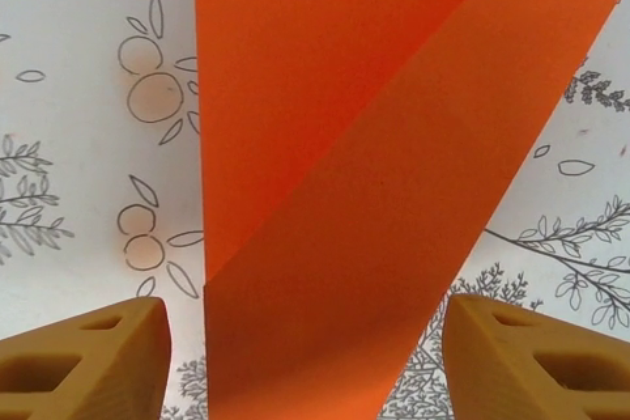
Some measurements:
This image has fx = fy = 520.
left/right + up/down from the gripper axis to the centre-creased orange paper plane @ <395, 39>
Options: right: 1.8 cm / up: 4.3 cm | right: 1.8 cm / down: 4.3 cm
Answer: right: 1.8 cm / up: 4.3 cm
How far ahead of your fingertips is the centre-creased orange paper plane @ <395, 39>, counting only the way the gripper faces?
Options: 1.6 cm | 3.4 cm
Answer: 3.4 cm
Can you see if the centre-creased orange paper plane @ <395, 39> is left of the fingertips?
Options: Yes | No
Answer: No
